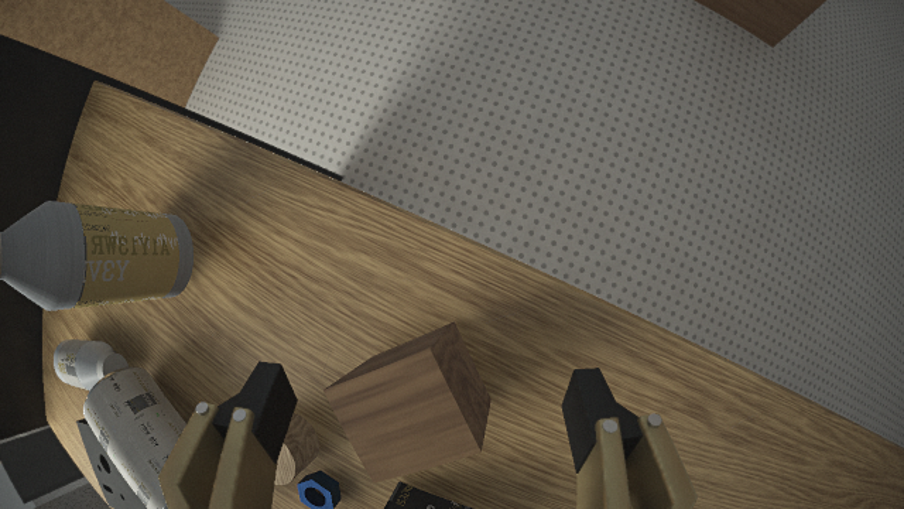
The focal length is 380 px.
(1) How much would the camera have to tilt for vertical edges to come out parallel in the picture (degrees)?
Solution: 81°
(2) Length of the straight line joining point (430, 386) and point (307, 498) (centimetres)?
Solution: 15.7 centimeters
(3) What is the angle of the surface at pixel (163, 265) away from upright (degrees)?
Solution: 0°
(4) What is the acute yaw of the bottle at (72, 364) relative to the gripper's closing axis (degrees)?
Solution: 7°
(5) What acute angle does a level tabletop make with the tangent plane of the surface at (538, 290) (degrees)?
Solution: 0°
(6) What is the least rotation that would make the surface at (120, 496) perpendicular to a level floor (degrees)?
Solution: 89°
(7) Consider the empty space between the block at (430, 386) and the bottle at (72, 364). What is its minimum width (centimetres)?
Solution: 24.5 centimeters
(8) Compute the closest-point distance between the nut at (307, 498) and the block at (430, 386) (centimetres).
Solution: 7.1 centimeters
